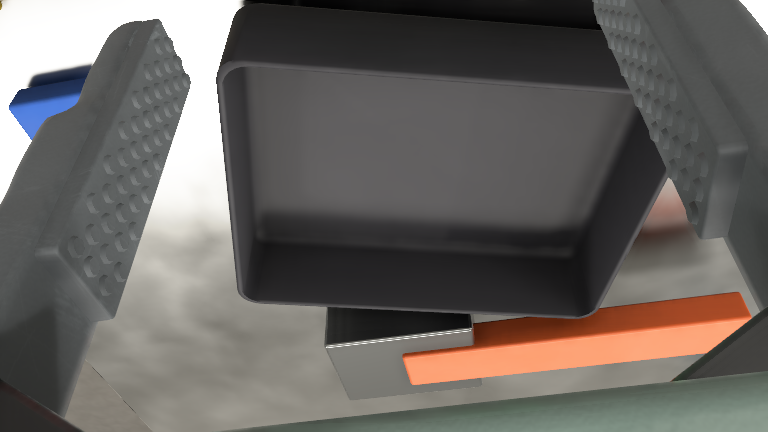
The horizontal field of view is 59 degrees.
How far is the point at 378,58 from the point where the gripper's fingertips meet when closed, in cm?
11.5

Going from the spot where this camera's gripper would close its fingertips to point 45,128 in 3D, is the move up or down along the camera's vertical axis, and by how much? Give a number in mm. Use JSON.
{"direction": "down", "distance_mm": 25}

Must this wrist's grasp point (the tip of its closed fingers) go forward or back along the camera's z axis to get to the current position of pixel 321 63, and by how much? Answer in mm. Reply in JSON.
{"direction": "forward", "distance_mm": 108}

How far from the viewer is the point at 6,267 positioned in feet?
0.28

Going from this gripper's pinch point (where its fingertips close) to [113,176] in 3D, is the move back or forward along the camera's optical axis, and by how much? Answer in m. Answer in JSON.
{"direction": "back", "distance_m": 0.026}

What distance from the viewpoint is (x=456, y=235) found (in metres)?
0.36

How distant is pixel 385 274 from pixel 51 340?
0.27 metres

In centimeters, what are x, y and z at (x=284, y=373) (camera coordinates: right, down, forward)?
(-6.8, 10.8, 46.3)

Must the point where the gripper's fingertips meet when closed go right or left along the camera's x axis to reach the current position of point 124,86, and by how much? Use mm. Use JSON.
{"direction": "left", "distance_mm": 42}

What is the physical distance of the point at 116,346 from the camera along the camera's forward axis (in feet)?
1.44

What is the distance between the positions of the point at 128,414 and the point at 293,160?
7.500 ft

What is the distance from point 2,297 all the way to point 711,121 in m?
0.09

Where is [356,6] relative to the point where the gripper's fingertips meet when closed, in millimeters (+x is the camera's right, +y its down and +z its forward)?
(-10, -45, 139)

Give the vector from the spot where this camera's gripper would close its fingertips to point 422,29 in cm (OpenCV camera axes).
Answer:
(1.6, -3.3, 13.1)

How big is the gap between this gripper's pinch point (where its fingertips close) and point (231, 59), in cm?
12.0

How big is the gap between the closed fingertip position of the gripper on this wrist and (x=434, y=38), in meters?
0.13

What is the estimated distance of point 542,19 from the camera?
0.27 m

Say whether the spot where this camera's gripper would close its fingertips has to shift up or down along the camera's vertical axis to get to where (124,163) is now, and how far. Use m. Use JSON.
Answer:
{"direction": "down", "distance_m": 0.031}

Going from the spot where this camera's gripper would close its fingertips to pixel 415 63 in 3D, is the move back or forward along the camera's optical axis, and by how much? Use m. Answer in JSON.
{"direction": "forward", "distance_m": 0.114}

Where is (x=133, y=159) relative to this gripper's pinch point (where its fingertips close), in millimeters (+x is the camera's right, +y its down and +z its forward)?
(-40, 30, -19)
